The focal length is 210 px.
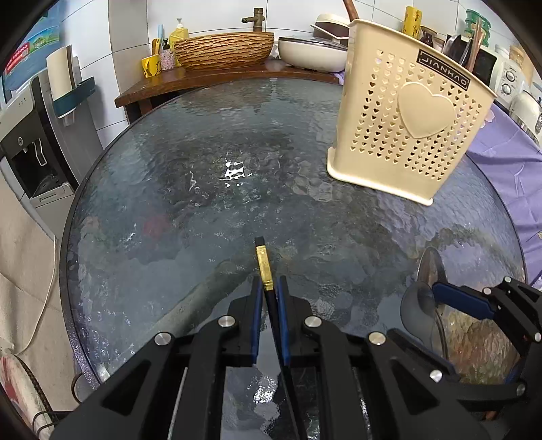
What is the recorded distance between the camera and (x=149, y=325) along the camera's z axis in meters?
0.112

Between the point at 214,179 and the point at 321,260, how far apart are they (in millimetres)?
127

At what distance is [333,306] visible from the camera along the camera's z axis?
5.04 inches

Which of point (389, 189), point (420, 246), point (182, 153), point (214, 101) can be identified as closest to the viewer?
point (420, 246)

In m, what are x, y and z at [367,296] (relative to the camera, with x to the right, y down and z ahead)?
(0.069, 0.048, 0.132)

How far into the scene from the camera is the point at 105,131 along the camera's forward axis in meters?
0.586

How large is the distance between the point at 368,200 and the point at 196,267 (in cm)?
16.8

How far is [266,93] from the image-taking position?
1.223 feet

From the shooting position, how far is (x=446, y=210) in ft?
0.631

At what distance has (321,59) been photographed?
0.524 metres

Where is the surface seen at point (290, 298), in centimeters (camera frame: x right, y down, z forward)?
(0.9, 3.4, 9.7)

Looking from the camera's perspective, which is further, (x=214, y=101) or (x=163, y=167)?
(x=214, y=101)

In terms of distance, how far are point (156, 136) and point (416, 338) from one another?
38.3 centimetres

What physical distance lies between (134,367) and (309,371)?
0.316 ft

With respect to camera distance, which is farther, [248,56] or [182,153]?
[248,56]

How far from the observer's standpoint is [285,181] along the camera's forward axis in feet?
0.649

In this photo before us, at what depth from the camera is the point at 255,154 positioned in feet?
0.737
